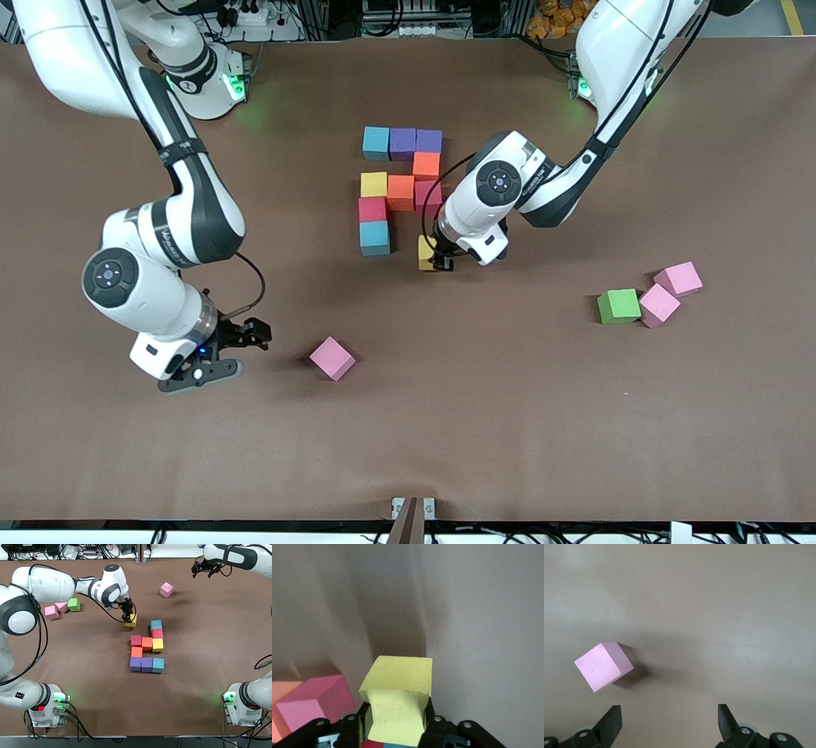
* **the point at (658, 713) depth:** 12.9 in
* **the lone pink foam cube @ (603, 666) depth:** 10.6 in
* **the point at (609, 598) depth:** 13.0 in
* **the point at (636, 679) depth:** 13.0 in
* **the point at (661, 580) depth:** 12.7 in
